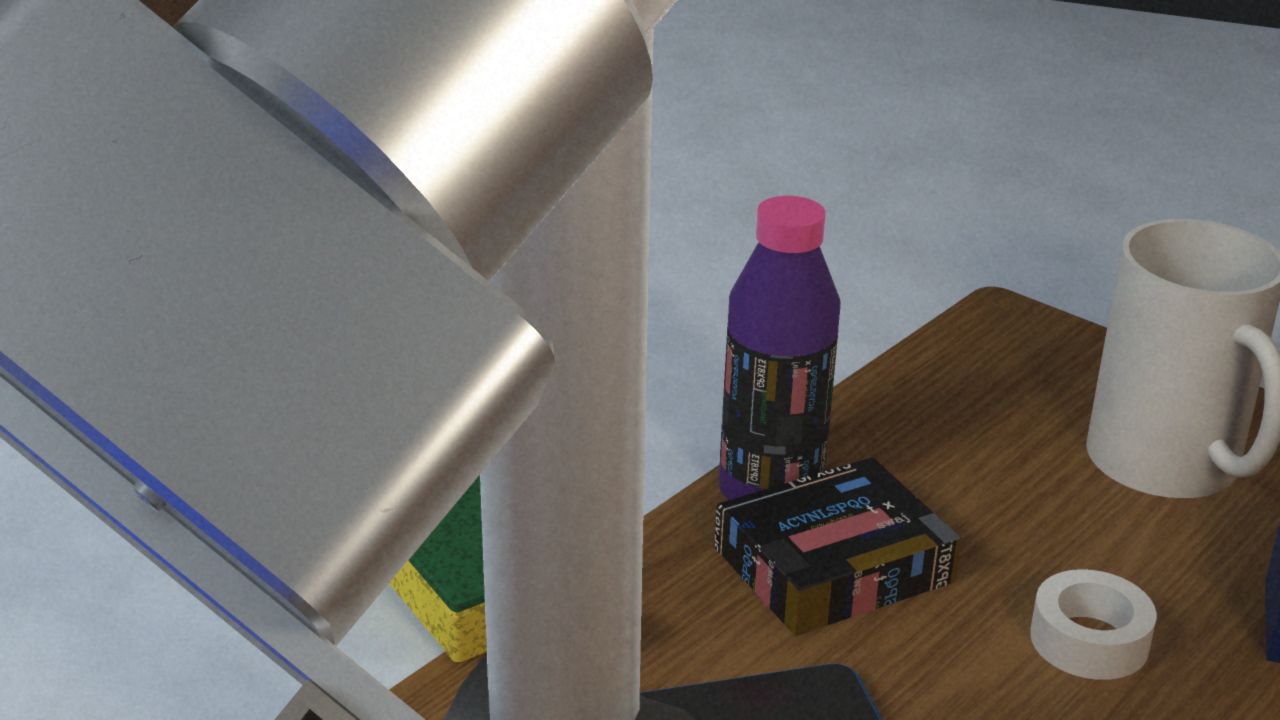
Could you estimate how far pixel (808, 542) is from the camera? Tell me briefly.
Looking through the camera, pixel (808, 542) is about 81.3 centimetres away.

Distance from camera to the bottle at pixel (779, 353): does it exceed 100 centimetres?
No

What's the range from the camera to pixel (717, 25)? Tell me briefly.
The photo places pixel (717, 25) at a depth of 140.5 centimetres.

